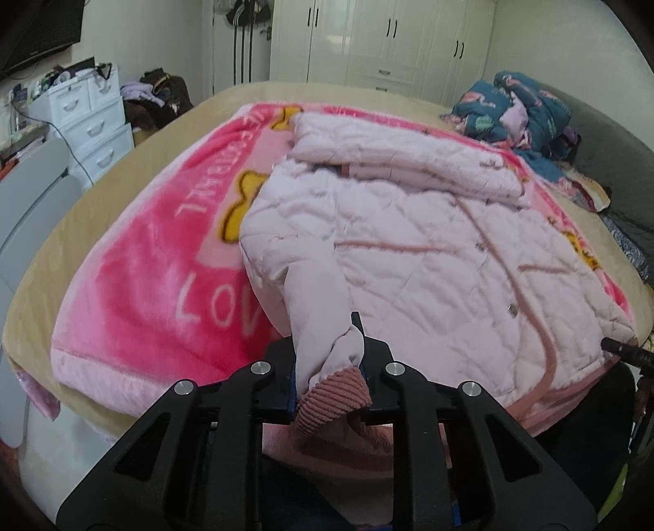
> I'd like the distance from the camera to the spot at pixel column 442, row 262. (Unit: mm) Just the number.
236
> how far away is the spot at pixel column 215, row 93 from the camera in this shot
(Unit: mm) Just the number.
2590
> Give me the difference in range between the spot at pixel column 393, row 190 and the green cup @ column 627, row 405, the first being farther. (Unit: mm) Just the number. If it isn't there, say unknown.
unknown
